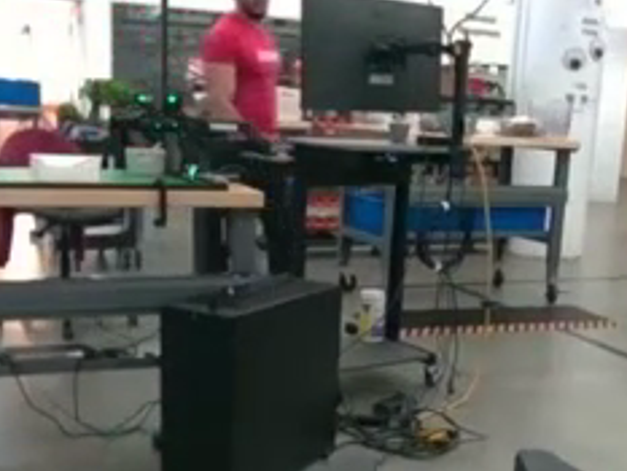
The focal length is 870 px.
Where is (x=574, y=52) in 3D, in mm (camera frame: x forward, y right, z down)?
(5591, 1665, -1149)

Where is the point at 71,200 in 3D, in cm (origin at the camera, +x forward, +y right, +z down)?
(249.1, -66.6, -9.0)

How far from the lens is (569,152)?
4.956 m

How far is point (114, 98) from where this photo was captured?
10.742ft

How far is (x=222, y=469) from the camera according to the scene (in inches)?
91.09

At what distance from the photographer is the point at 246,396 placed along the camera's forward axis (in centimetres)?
231.7

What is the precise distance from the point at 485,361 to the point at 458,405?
1.981 feet

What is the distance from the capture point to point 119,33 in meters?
5.244

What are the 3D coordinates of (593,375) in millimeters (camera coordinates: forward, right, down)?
(3684, 1220, 609)

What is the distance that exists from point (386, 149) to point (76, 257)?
1181 mm

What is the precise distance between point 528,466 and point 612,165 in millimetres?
6020

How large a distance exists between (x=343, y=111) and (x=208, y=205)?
73.1 centimetres

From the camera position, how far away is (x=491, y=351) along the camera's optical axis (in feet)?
13.098

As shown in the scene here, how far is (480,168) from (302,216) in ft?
2.548

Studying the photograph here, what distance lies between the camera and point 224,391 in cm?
227.2

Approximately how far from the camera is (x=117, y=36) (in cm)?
524.3

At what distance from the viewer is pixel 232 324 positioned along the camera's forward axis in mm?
2238
